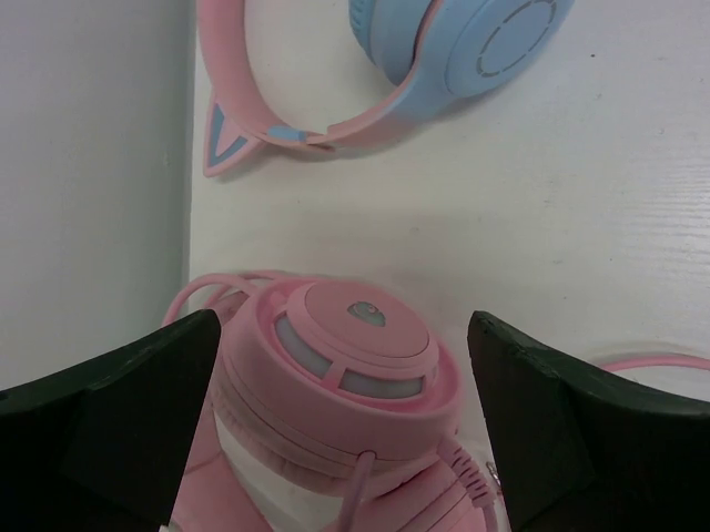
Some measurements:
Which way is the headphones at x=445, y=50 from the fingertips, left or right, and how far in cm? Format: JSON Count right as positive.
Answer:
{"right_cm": 4}
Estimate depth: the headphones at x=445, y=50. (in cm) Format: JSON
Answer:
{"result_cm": 16}
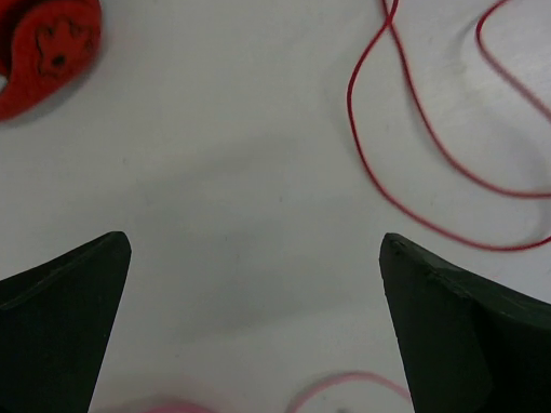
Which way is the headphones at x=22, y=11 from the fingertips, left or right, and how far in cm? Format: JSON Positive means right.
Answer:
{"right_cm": -14}
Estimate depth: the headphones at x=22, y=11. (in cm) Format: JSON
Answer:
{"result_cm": 24}
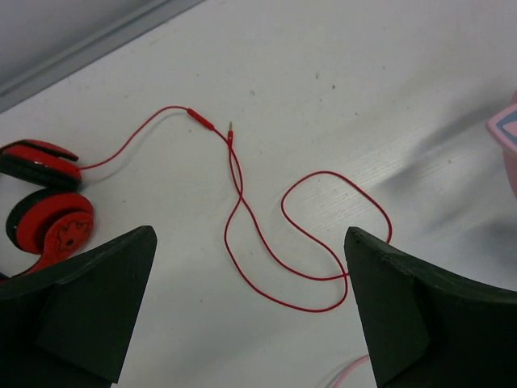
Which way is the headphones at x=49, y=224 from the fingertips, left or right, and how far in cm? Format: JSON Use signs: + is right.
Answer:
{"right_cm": -23}
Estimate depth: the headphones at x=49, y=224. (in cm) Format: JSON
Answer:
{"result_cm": 35}
